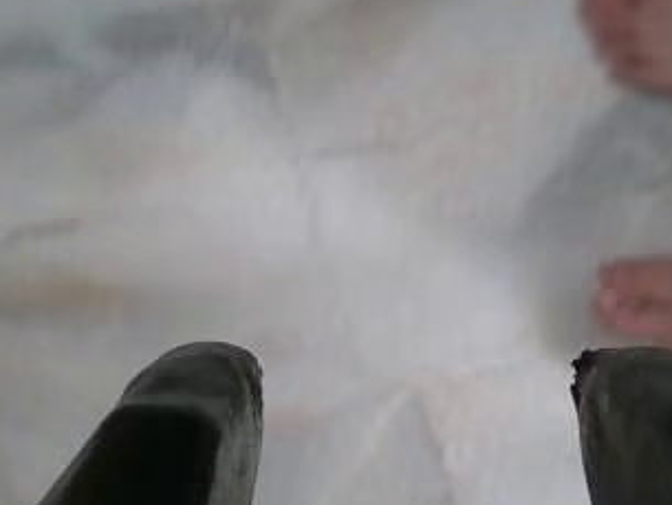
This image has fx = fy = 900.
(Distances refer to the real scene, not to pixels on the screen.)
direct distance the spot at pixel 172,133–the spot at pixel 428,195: 20.2 centimetres
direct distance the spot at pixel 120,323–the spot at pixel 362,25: 29.7 centimetres
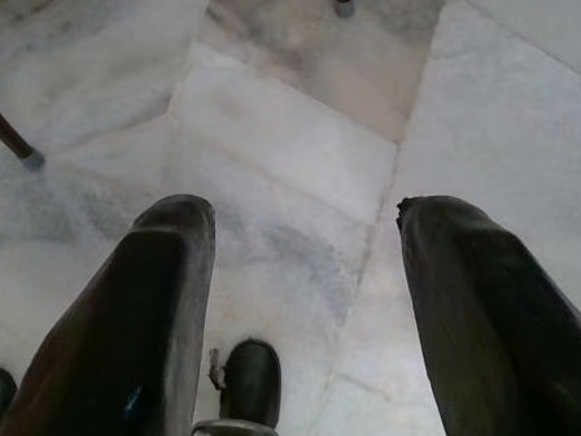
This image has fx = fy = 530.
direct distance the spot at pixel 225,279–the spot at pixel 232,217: 7.8 centimetres
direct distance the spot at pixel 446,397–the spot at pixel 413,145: 62.0 centimetres
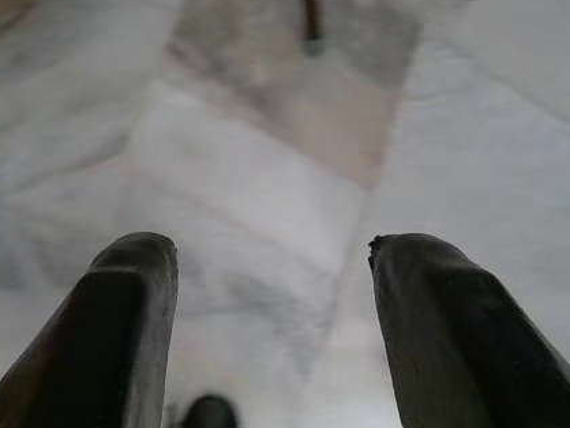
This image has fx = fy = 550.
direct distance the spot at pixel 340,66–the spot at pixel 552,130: 28.7 centimetres
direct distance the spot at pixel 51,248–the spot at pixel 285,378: 31.9 centimetres
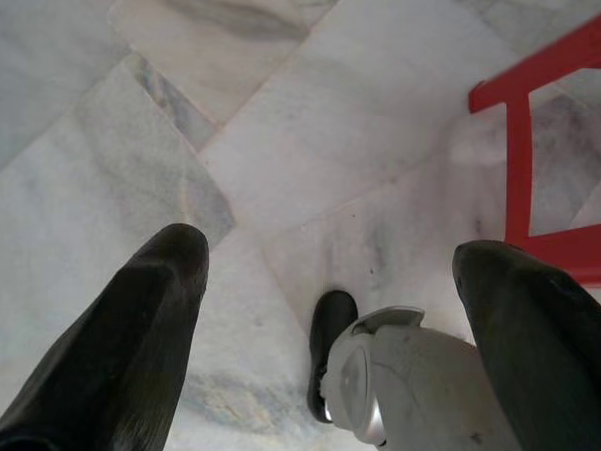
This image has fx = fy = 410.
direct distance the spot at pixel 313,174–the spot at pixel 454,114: 25.1 centimetres
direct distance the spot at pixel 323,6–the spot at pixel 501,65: 31.0 centimetres
